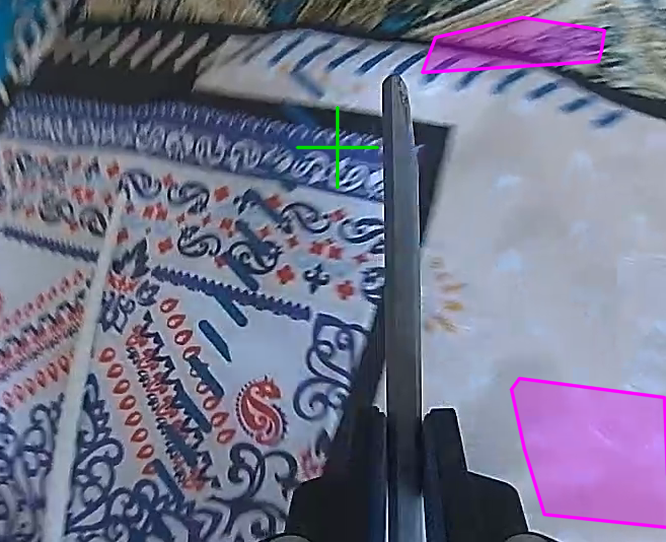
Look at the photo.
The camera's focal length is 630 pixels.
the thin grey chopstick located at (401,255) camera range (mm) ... 126
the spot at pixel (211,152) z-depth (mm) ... 182
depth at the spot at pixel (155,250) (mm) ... 175
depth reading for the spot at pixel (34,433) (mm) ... 165
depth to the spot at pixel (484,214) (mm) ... 156
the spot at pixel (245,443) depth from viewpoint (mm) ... 151
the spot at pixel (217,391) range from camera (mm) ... 157
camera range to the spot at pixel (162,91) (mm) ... 196
